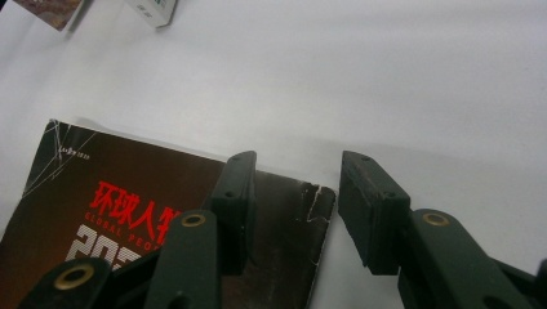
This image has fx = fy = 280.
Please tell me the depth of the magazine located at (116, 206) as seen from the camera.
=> 15.4 centimetres
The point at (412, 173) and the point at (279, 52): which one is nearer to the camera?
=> The point at (412, 173)
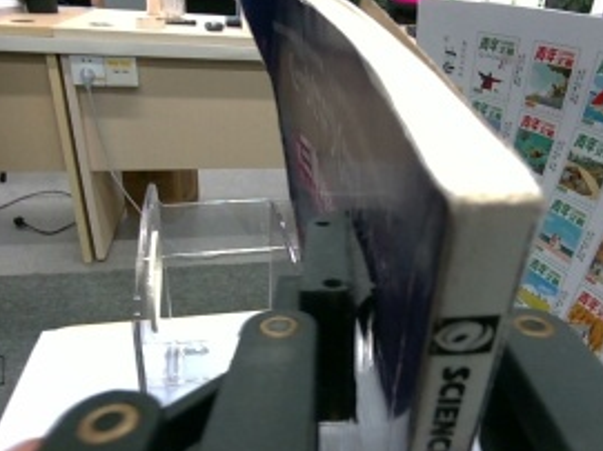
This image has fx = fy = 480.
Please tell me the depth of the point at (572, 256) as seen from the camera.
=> 23.8 centimetres
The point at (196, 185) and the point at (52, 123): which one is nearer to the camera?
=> The point at (52, 123)
